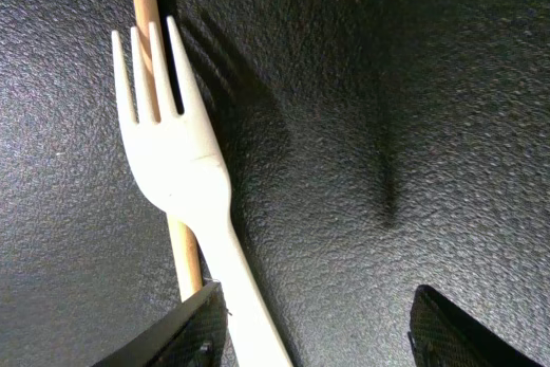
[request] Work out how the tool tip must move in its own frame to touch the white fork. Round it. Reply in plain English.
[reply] 4 cm left, 4 cm up and 2 cm forward from the fingertips.
